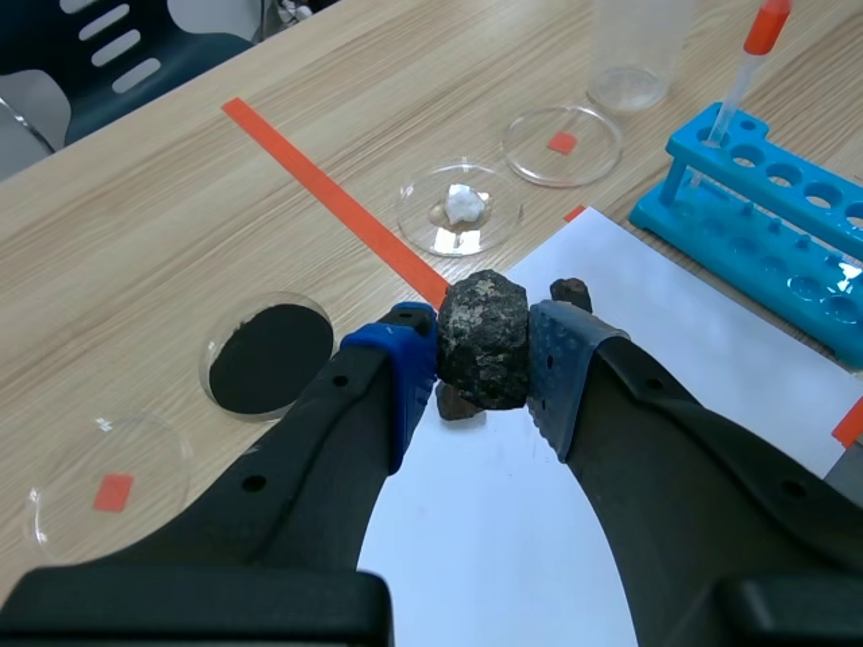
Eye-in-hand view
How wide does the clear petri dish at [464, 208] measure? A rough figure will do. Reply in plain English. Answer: Looks like 9 centimetres.
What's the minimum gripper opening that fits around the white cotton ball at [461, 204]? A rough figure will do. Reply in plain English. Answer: Something like 3 centimetres.
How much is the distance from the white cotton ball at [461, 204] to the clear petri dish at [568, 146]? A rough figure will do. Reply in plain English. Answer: Straight line: 11 centimetres.
